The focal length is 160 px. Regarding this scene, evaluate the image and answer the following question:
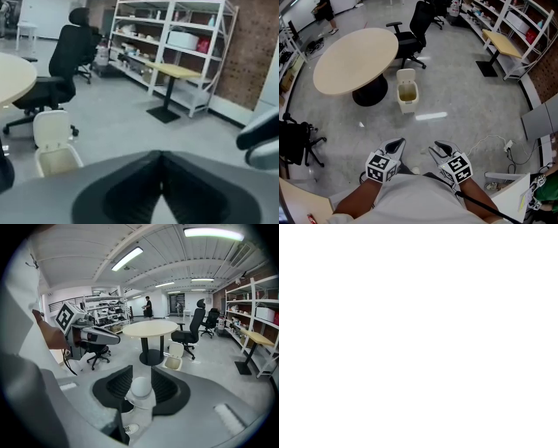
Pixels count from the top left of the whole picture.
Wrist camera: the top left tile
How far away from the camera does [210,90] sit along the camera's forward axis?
2.52 m

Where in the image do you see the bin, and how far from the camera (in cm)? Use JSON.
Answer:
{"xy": [57, 151], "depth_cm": 81.0}

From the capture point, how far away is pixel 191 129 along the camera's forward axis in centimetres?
199.7

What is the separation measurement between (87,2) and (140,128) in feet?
21.92

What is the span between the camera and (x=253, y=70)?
198.9 cm

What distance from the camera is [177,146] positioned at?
64.78 inches

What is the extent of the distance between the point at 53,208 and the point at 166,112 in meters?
2.28

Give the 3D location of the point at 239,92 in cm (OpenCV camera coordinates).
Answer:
(162.7, -25.9, 224.1)

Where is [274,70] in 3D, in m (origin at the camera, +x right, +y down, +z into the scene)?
(1.531, -0.407, 1.348)

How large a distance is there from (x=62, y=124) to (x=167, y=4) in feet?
9.37

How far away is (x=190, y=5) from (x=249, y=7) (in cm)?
101.4

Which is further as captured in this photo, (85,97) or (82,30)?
(85,97)

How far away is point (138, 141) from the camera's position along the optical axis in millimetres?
1601

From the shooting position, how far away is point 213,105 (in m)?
2.57

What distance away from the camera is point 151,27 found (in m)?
3.32

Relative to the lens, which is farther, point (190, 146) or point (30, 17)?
point (30, 17)

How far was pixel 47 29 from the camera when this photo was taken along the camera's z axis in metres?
5.20

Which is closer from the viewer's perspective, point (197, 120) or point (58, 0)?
point (197, 120)
